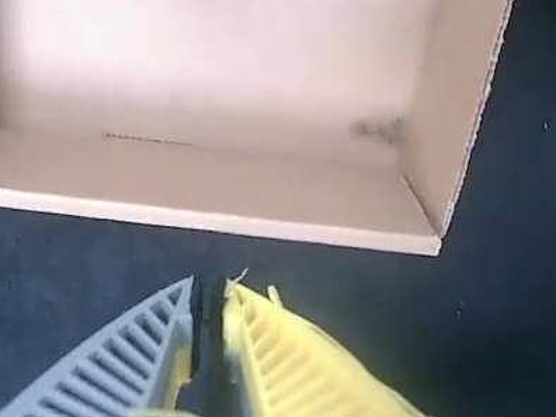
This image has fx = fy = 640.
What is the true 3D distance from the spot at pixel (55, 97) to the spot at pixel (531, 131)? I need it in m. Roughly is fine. about 0.16 metres
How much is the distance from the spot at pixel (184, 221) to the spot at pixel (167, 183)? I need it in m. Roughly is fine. about 0.02 metres
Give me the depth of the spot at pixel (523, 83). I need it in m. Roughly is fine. about 0.21 metres
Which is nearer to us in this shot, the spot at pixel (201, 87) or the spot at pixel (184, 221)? the spot at pixel (184, 221)
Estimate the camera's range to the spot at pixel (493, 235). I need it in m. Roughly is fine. about 0.23 metres
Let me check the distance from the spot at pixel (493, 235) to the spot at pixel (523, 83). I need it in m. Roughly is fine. about 0.05 metres
